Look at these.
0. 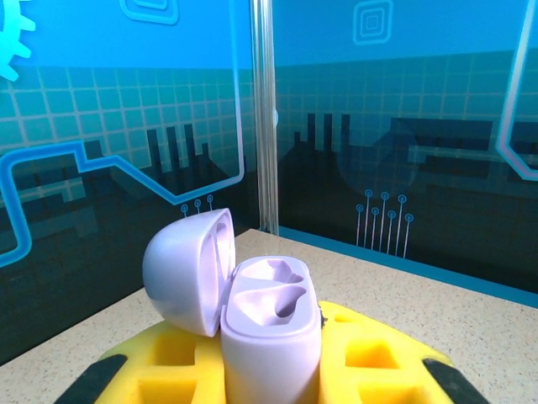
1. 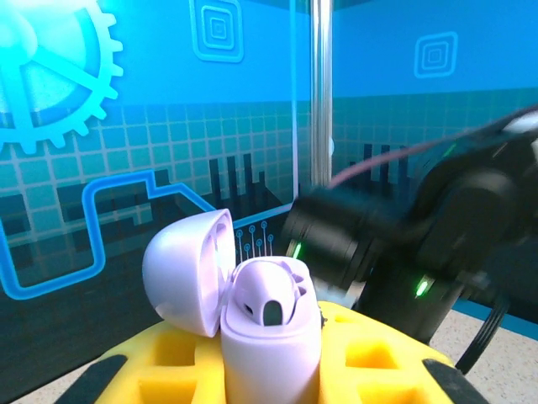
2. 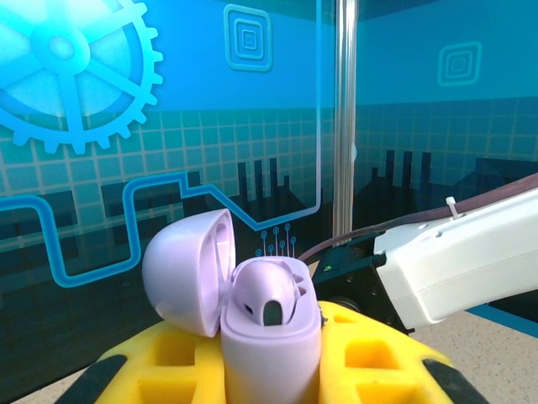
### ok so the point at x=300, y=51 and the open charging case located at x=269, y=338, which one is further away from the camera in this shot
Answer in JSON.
{"answer": "point at x=300, y=51"}

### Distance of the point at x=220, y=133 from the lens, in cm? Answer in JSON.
{"answer_cm": 63.8}

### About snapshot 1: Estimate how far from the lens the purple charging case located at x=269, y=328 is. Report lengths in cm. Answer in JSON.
{"answer_cm": 5.8}

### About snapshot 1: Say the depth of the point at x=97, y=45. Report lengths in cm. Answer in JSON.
{"answer_cm": 47.5}

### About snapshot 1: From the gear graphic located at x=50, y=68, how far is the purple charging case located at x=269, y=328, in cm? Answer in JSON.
{"answer_cm": 52.6}

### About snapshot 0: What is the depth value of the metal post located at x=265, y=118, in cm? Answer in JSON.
{"answer_cm": 81.4}

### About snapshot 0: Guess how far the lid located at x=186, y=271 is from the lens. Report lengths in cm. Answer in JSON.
{"answer_cm": 5.9}

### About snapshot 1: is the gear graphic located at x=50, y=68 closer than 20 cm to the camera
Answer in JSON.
{"answer": false}

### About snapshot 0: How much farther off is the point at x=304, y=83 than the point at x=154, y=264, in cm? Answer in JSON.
{"answer_cm": 68.7}

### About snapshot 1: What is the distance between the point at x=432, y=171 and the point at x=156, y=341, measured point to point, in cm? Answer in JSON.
{"answer_cm": 17.1}

